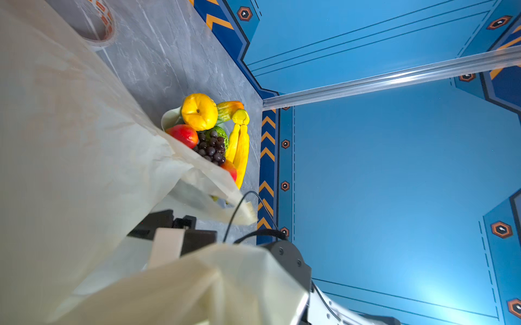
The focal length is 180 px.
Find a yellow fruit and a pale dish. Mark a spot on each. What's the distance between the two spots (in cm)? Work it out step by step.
Yellow fruit: at (199, 111), depth ≈ 36.4 cm
Pale dish: at (169, 119), depth ≈ 35.4 cm
Gap across the image ≈ 5.8 cm
Depth gap = 36.4 − 35.4 = 1.0 cm
Straight-line distance = √(gap across the image² + depth gap²) = √(5.8² + 1.0²) = 5.9 cm
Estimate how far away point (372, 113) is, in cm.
77.2
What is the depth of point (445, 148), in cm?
64.7
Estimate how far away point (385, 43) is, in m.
0.617
